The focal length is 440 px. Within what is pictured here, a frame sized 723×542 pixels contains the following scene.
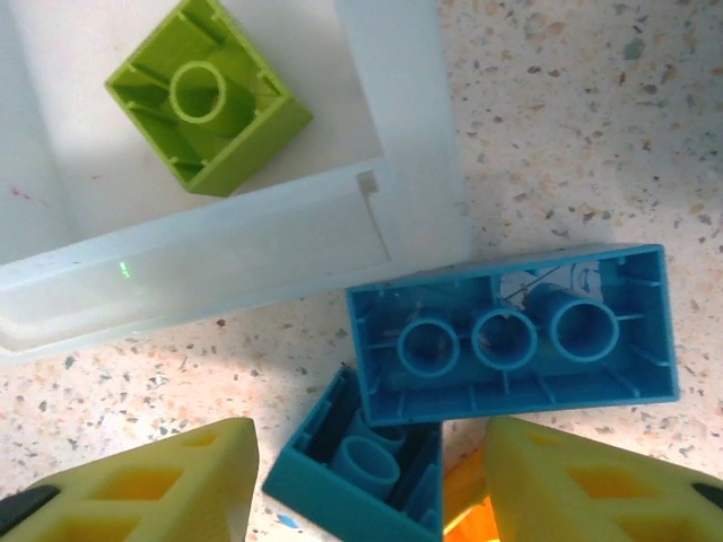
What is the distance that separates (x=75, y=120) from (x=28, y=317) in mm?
69

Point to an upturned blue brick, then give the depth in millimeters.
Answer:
(514, 333), 97 millimeters

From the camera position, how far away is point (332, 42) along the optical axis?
11.4 centimetres

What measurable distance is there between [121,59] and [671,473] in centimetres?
15.8

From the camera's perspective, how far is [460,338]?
96 millimetres

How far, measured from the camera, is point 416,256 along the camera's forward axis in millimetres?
80

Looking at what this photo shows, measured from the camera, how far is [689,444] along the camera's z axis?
0.357ft

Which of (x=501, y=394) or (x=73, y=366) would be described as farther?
(x=73, y=366)

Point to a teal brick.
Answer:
(362,474)

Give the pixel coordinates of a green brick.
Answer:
(209, 96)

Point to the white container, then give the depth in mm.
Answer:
(227,271), 84 mm

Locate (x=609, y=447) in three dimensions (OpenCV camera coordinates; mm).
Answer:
(42, 29, 74)

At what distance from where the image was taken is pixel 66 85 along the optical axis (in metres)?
0.128

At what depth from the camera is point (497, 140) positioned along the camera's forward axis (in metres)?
0.110

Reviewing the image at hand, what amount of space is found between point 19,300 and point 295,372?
6.6cm

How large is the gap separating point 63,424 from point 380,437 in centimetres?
11.1

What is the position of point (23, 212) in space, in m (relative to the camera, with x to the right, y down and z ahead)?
(-0.105, -0.019, 0.135)

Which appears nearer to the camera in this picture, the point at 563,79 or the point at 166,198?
the point at 563,79

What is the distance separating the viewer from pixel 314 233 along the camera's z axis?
7.9 cm

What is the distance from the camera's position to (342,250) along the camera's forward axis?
0.083 meters

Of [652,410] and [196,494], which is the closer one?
[196,494]
